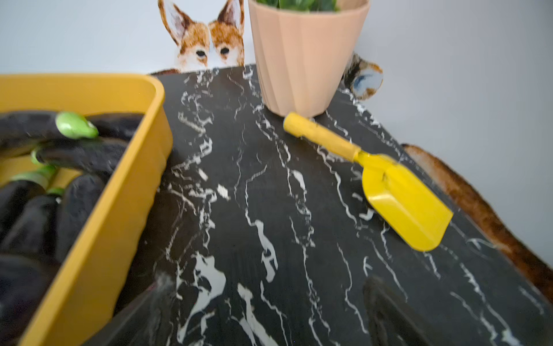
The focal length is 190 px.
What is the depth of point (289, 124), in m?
0.25
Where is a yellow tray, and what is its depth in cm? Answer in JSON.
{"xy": [75, 309], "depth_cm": 10.2}
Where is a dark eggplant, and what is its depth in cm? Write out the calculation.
Position in the image: (89, 155)
Edge pixels: (78, 169), (80, 139)
Size in pixels = √((80 - 78)² + (169 - 139)²) = 30 px
Actual size ≈ 2.8 cm
Depth = focal length × actual size / size in pixels = 190 × 2.8 / 30 = 17.7 cm
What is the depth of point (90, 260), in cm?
11.0
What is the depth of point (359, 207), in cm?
19.8
